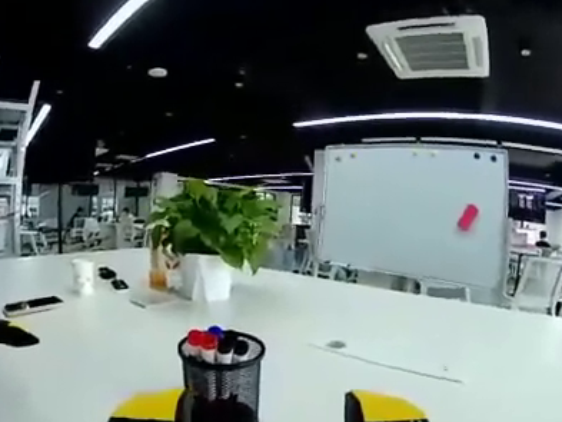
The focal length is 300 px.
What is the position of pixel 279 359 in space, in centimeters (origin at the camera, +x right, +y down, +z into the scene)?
(0.1, 24.3, 45.2)

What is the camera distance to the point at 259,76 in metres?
3.236

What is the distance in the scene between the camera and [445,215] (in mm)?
1164

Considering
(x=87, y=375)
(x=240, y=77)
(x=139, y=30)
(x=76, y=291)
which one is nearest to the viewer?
(x=87, y=375)

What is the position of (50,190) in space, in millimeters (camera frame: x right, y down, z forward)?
(-3944, -525, 4121)

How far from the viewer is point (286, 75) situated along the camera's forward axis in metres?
3.164

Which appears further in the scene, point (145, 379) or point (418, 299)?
point (418, 299)

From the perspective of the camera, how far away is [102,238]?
16.742 feet

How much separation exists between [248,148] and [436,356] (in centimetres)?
529.8

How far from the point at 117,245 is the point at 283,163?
351.6 centimetres

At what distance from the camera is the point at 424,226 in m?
1.215

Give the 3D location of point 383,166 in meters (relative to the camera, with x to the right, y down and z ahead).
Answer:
(0.481, -0.218, 1.350)

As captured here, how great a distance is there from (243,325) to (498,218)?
109.3 cm

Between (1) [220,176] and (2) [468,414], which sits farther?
(1) [220,176]

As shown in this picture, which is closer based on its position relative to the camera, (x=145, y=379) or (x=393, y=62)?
(x=145, y=379)

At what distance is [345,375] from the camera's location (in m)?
0.404

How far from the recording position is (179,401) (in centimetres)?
8.0

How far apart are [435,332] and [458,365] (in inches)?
7.09

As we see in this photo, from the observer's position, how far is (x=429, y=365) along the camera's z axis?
0.429 meters

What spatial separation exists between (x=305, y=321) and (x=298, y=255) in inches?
155.85

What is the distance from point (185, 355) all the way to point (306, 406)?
0.178 meters

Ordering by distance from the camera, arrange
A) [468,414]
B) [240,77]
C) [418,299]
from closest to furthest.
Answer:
1. [468,414]
2. [418,299]
3. [240,77]

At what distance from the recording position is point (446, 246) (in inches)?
45.08
